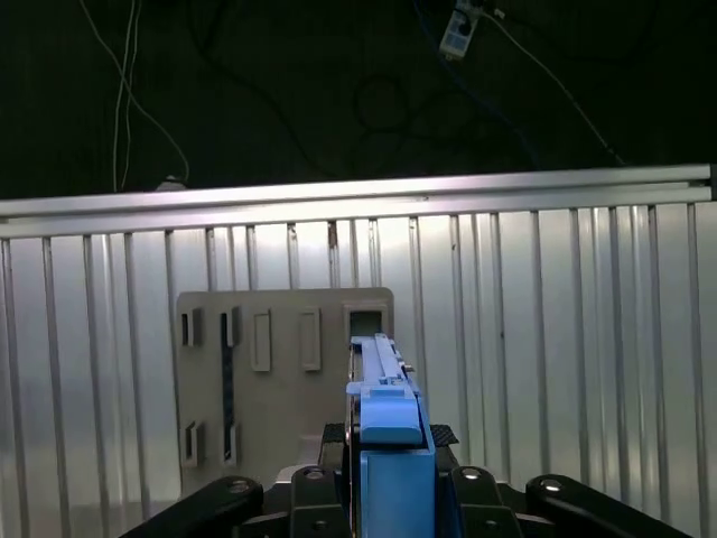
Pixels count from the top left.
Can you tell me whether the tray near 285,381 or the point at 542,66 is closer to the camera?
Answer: tray near 285,381
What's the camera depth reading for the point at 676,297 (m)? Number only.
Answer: 0.44
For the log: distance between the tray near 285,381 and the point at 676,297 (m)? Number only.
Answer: 0.39
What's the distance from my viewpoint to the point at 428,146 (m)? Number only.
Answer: 1.24
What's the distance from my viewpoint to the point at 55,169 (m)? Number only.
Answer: 1.24
